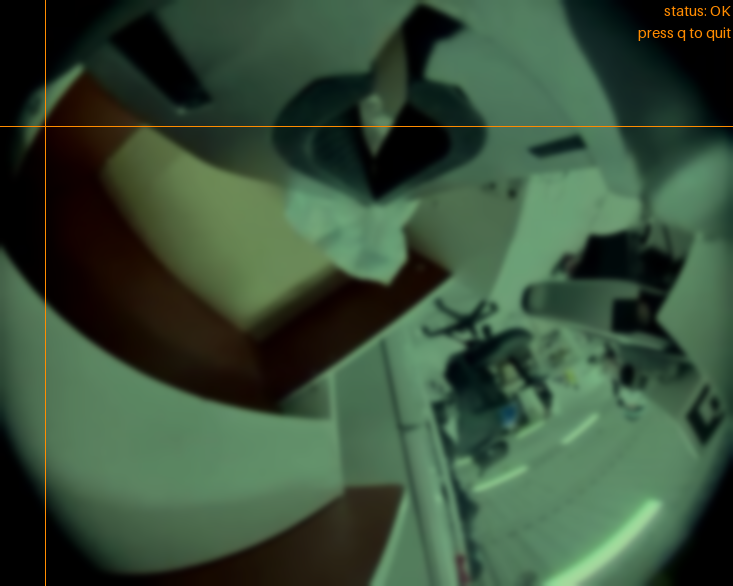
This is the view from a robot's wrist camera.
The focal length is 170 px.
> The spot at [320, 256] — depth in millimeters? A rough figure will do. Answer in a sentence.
From the look of it, the spot at [320, 256] is 201 millimeters from the camera.
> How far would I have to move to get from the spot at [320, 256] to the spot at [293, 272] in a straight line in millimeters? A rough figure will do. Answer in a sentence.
From the spot at [320, 256] to the spot at [293, 272] it is 37 millimeters.
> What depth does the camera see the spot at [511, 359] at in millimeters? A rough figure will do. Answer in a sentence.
The estimated depth of the spot at [511, 359] from the camera is 1043 millimeters.
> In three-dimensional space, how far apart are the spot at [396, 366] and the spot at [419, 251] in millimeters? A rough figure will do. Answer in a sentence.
The distance of the spot at [396, 366] from the spot at [419, 251] is about 429 millimeters.
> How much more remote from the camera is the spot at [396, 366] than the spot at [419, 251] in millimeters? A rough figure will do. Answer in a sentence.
From the viewpoint, the spot at [396, 366] is farther than the spot at [419, 251] by approximately 303 millimeters.
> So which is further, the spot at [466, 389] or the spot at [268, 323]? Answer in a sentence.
In this photo, of the spot at [466, 389] and the spot at [268, 323], the more distant one is the spot at [466, 389].
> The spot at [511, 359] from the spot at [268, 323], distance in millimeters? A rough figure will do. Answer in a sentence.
The spot at [268, 323] lies at a distance from the spot at [511, 359] of about 1541 millimeters.
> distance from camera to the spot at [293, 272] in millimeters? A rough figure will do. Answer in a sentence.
The distance from the camera to the spot at [293, 272] is 194 millimeters.
